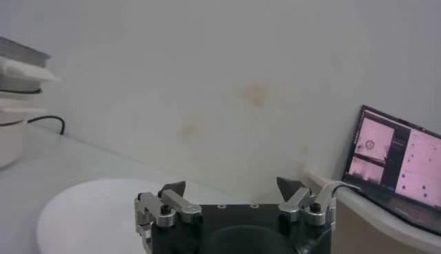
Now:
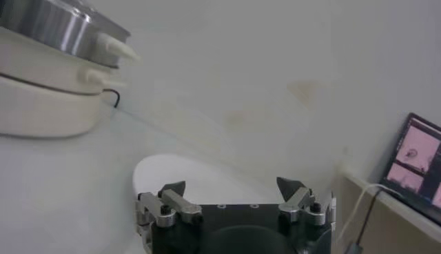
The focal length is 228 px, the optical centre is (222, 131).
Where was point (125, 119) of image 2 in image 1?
[71, 145]
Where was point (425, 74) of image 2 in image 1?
[369, 67]
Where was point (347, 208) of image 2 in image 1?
hidden
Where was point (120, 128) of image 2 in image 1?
[60, 156]
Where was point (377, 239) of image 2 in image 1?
[338, 239]
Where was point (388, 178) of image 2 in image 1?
[350, 173]
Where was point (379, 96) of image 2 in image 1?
[330, 92]
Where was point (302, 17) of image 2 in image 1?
[243, 22]
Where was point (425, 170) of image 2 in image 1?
[385, 159]
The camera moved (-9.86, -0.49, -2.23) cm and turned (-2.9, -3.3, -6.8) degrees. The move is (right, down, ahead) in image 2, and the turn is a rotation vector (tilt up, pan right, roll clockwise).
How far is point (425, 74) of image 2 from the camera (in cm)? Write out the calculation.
In image 1: (369, 67)
Lens distortion: small
With the camera's turn undone = (369, 67) rotated by (2.9, 3.3, 6.8) degrees = (398, 71)
Shift in x = 398 - 425 = -27 px
Pixels from centre = 398 - 222 = 176 px
Depth = (focal length * move right - pixels from centre * move ahead) / shift = (228 * (-9.86) - 176 * (-2.23)) / (-27) = (-2248.08 - (-392.48)) / (-27) = -1855.6 / (-27) = 68.7 cm
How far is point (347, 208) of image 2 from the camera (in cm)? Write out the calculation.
In image 1: hidden, so can't triangulate
Estimated depth: about 64.2 cm
